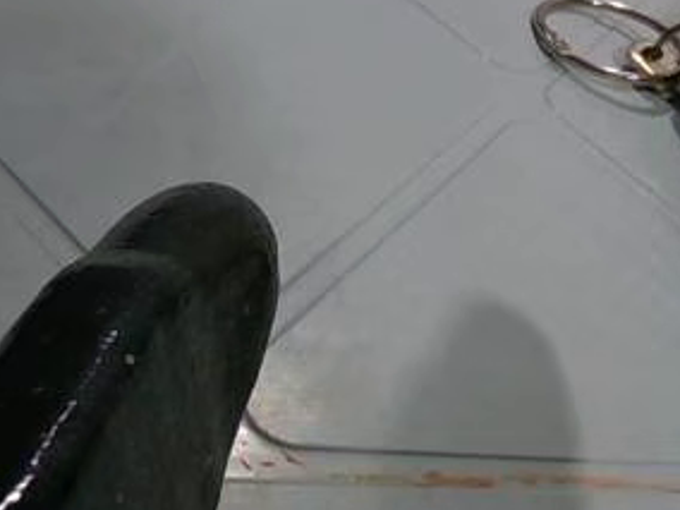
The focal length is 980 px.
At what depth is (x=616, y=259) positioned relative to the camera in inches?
7.19

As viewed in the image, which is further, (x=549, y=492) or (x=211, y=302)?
(x=549, y=492)

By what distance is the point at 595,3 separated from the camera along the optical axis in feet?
0.859

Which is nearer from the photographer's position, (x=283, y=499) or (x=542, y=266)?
(x=283, y=499)

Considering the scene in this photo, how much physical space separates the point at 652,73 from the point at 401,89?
80 millimetres

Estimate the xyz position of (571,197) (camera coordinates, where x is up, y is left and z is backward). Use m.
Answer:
(0.012, -0.047, -0.194)

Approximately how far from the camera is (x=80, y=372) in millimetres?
70

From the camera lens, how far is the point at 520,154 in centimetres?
19.9

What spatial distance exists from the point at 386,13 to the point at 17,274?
117 millimetres

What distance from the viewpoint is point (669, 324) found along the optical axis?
0.173 metres

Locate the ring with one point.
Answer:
(609, 37)

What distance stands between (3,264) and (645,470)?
0.319 feet

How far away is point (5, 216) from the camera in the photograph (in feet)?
0.482

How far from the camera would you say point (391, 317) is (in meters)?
0.155

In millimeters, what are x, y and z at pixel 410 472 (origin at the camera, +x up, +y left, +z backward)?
(-29, -10, -135)

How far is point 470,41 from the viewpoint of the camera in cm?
22.7

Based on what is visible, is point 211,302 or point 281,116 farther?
point 281,116
